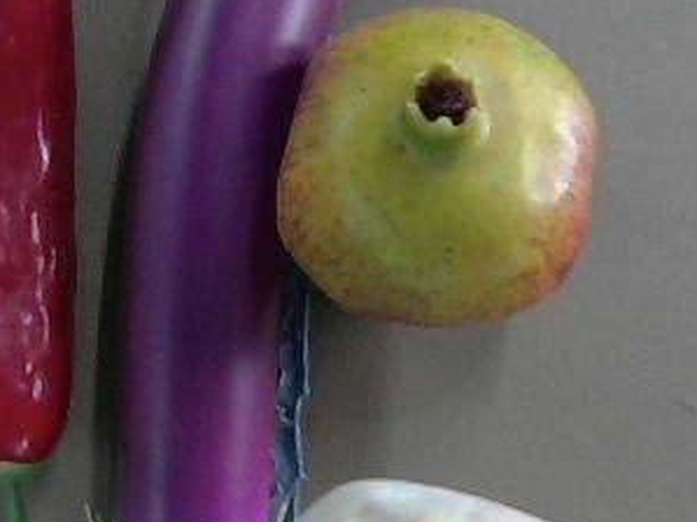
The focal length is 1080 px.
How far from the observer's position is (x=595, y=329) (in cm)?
30.1

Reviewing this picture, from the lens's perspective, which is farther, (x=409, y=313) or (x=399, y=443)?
(x=399, y=443)

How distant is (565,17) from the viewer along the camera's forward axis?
1.006ft

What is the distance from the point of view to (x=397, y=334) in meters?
0.299

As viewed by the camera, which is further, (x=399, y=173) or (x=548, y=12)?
(x=548, y=12)

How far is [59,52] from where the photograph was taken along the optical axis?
287mm

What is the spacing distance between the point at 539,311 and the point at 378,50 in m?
0.101

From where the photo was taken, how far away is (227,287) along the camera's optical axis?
0.857 ft

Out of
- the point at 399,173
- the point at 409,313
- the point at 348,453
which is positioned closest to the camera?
the point at 399,173

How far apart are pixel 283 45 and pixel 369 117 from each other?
0.050 meters

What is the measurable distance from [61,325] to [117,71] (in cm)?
7.5

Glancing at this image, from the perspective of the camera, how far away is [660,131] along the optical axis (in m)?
0.305

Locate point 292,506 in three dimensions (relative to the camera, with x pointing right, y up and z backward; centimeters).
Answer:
(-1.5, -6.5, -29.2)

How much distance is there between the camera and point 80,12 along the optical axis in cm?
30.4

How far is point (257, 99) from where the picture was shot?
26.4cm

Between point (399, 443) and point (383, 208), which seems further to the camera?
point (399, 443)

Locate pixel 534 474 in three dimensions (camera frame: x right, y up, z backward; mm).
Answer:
(51, -57, -297)

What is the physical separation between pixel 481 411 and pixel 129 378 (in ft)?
0.315

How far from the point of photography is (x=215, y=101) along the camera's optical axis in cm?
26.2

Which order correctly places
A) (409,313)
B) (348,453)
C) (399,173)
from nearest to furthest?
1. (399,173)
2. (409,313)
3. (348,453)

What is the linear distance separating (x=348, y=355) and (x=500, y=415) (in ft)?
0.146

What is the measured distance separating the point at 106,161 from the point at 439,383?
4.36 inches

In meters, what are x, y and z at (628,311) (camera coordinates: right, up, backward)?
(0.078, -0.014, -0.301)
